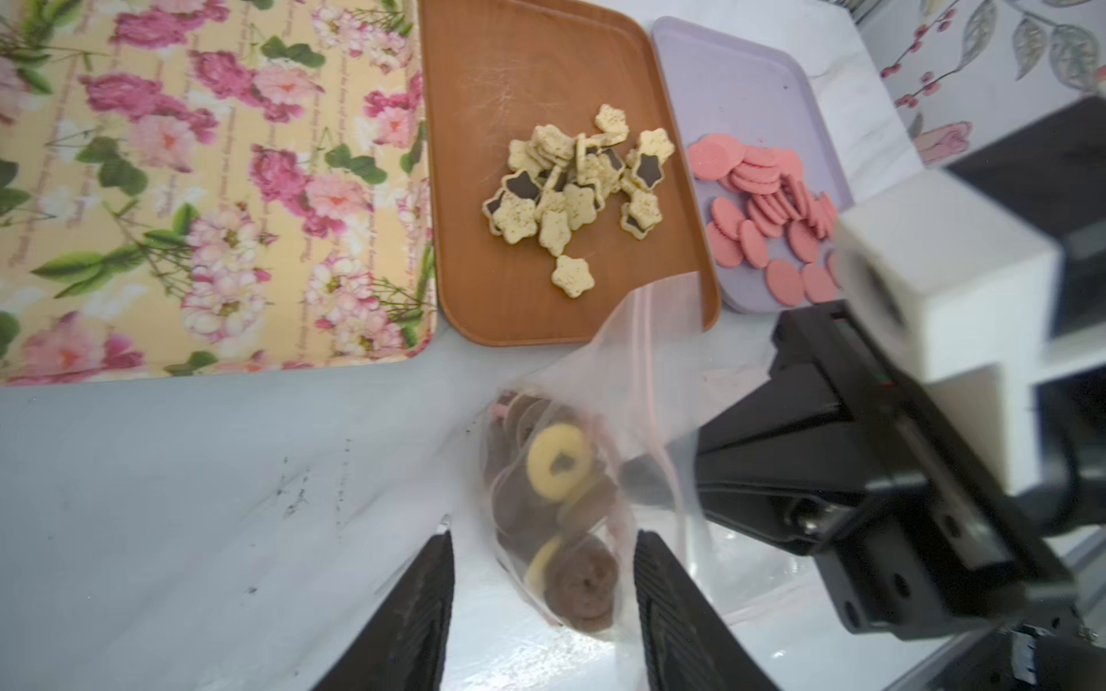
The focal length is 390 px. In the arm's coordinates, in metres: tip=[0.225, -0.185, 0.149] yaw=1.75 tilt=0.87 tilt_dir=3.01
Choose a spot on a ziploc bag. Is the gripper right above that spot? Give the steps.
Ziploc bag: at (585, 481)
Spot straight below the gripper: (464, 518)
Error right in the picture ≈ 0.028 m
Error up in the picture ≈ 0.016 m
Picture right, in the arm's axes = (cos(yaw), sin(yaw)) = (cos(1.75), sin(1.75)) = (-0.178, 0.984)
Picture up, in the arm's axes = (-sin(yaw), cos(yaw)) = (-0.984, -0.178)
Move = error right × picture right + error up × picture up = 0.028 × (-0.178, 0.984) + 0.016 × (-0.984, -0.178) = (-0.021, 0.025) m
Target = tip + move = (0.225, -0.185) + (-0.021, 0.025) = (0.204, -0.160) m
Length of the move = √((-0.021)² + 0.025²) = 0.033 m
Lined up (within 0.02 m)? 0.033 ≥ 0.02, so no
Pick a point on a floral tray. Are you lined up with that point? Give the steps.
Floral tray: at (216, 231)
Spot straight below the gripper: (464, 518)
Error right in the picture ≈ -0.146 m
Error up in the picture ≈ 0.138 m
Picture right, in the arm's axes = (cos(yaw), sin(yaw)) = (cos(1.75), sin(1.75)) = (-0.178, 0.984)
Picture up, in the arm's axes = (-sin(yaw), cos(yaw)) = (-0.984, -0.178)
Move = error right × picture right + error up × picture up = -0.146 × (-0.178, 0.984) + 0.138 × (-0.984, -0.178) = (-0.110, -0.168) m
Target = tip + move = (0.225, -0.185) + (-0.110, -0.168) = (0.115, -0.353) m
Length of the move = √((-0.110)² + (-0.168)²) = 0.201 m
Lined up (within 0.02 m)? 0.201 ≥ 0.02, so no
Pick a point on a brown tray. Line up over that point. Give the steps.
Brown tray: at (524, 63)
Spot straight below the gripper: (464, 518)
Error right in the picture ≈ 0.025 m
Error up in the picture ≈ 0.329 m
Picture right, in the arm's axes = (cos(yaw), sin(yaw)) = (cos(1.75), sin(1.75)) = (-0.178, 0.984)
Picture up, in the arm's axes = (-sin(yaw), cos(yaw)) = (-0.984, -0.178)
Move = error right × picture right + error up × picture up = 0.025 × (-0.178, 0.984) + 0.329 × (-0.984, -0.178) = (-0.328, -0.034) m
Target = tip + move = (0.225, -0.185) + (-0.328, -0.034) = (-0.103, -0.219) m
Length of the move = √((-0.328)² + (-0.034)²) = 0.330 m
Already lined up (within 0.02 m)? 0.330 ≥ 0.02, so no
